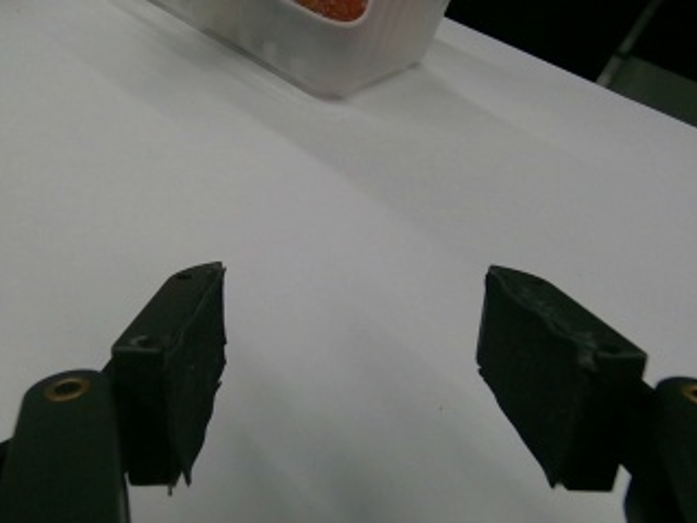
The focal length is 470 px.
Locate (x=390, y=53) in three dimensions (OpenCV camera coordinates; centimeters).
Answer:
(2.8, -14.2, 32.5)

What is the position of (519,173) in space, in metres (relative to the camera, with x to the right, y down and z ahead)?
(0.103, -0.054, 0.297)

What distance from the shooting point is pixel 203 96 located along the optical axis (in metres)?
0.281

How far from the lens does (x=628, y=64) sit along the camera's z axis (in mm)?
1489

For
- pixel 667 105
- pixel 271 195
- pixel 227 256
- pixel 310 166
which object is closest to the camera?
pixel 227 256

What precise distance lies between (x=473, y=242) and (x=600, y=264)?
67mm

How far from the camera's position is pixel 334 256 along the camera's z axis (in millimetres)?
215

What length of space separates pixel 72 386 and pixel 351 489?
10.9cm

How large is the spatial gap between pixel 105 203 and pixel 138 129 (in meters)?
0.061

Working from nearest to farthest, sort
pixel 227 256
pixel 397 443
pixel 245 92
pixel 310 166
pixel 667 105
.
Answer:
pixel 397 443 → pixel 227 256 → pixel 310 166 → pixel 245 92 → pixel 667 105

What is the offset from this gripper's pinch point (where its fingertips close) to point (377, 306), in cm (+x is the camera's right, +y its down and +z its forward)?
(1.3, 1.0, 8.8)

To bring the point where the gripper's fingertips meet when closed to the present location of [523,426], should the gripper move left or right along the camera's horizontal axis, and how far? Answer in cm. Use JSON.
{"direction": "right", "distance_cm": 3.1}

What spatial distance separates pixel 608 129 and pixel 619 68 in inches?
54.82

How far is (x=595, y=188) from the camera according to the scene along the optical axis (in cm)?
30.3

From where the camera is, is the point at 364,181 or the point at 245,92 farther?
the point at 245,92

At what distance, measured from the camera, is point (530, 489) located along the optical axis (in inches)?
6.38

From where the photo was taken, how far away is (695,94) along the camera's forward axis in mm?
1437

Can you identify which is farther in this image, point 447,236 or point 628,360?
point 447,236

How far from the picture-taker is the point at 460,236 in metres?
0.243

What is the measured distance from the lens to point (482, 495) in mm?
157

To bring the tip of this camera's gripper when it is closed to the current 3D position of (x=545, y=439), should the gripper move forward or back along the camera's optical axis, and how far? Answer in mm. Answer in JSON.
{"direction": "back", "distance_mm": 35}

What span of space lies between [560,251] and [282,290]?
5.83 inches

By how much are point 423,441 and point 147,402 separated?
0.121m

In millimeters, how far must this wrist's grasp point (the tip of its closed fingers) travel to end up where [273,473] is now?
70

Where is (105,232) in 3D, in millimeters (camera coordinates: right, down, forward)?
(-104, -13, 194)

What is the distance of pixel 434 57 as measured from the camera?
390 millimetres
